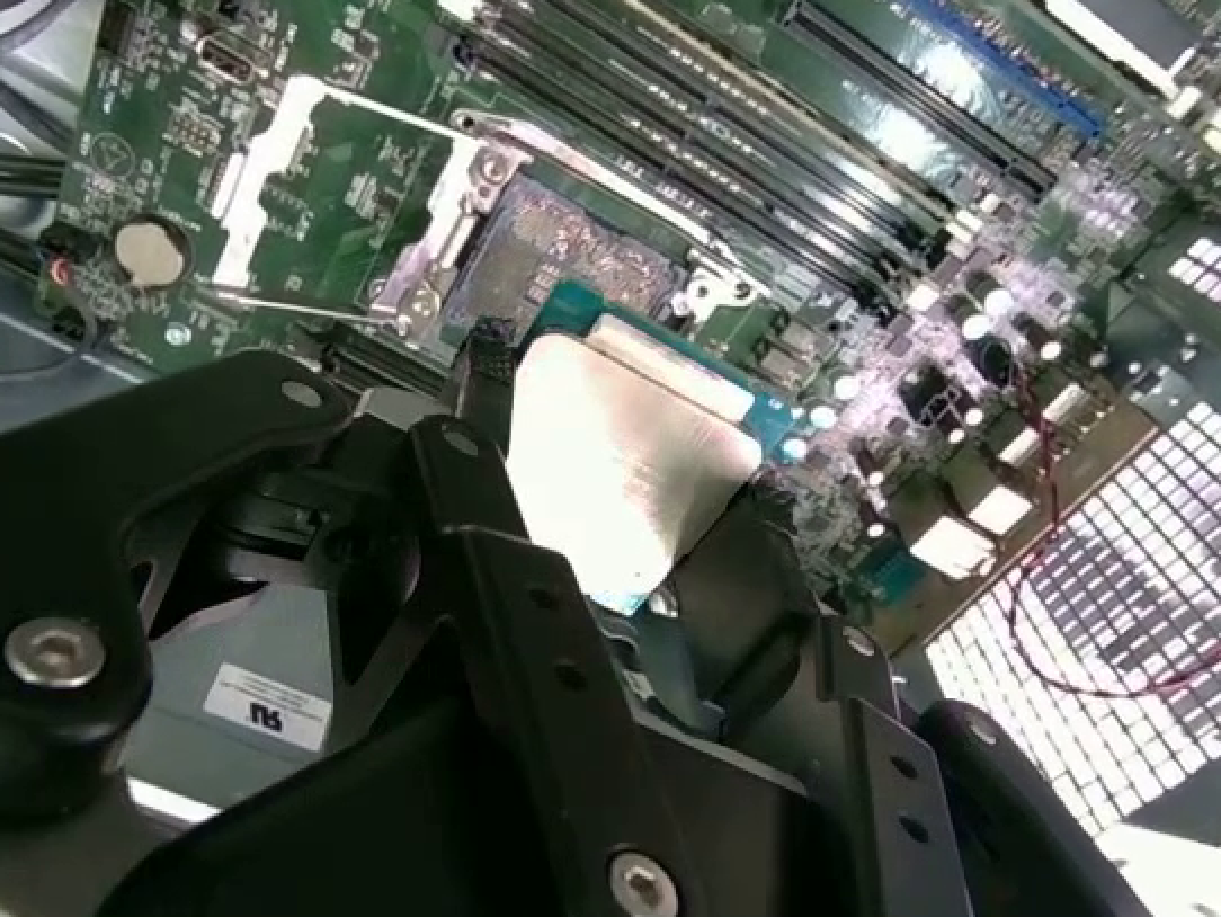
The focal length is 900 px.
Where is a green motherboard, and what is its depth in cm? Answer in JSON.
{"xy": [877, 190], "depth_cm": 25.0}
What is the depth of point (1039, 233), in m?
0.258
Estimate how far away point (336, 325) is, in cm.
28.1
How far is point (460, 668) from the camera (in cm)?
8.7
